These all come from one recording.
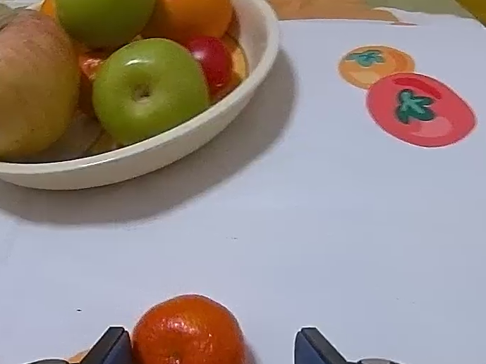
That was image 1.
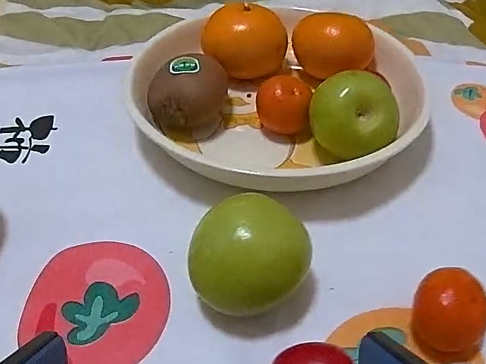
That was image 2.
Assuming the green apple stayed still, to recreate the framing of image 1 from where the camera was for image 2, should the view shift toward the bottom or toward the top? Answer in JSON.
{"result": "toward the bottom"}
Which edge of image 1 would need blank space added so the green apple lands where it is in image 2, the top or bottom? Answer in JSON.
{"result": "top"}
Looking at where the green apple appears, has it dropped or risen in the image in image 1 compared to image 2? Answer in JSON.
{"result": "risen"}
